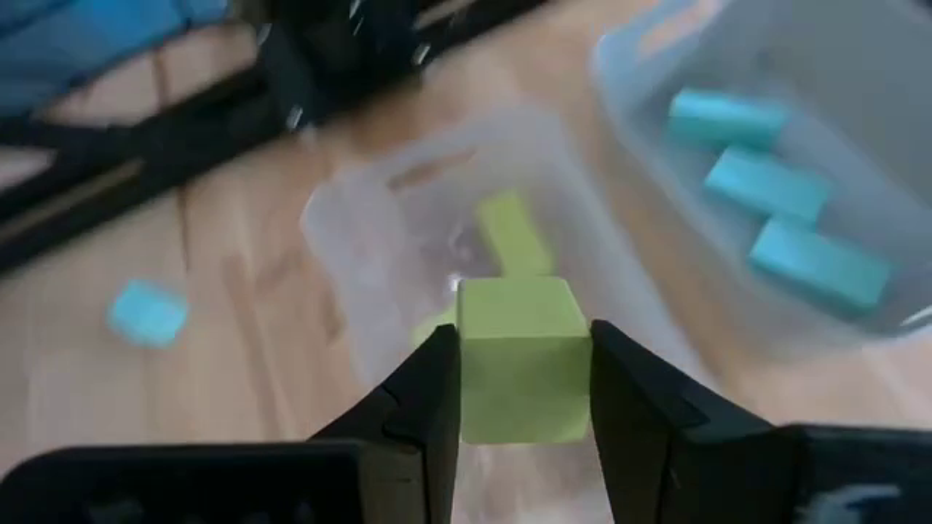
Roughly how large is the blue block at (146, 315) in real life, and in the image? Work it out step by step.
Real span ≈ 3.9 cm
Edges: (133, 343), (161, 288)
Apparent span = √((161 - 133)² + (343 - 288)²) = 62 px
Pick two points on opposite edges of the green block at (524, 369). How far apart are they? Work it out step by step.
Real span ≈ 3.9 cm
Edges: (522, 276), (526, 441)
Apparent span = √((526 - 522)² + (441 - 276)²) = 165 px
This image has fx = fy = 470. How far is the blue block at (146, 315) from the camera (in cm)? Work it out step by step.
Distance from the camera = focal length × real span / apparent span = 470 × 3.9 / 62 = 29.6 cm
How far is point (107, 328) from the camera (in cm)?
34.5
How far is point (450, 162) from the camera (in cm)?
34.2
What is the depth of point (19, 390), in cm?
33.9
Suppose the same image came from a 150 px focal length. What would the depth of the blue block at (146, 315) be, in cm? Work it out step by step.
Distance from the camera = focal length × real span / apparent span = 150 × 3.9 / 62 = 9.4 cm
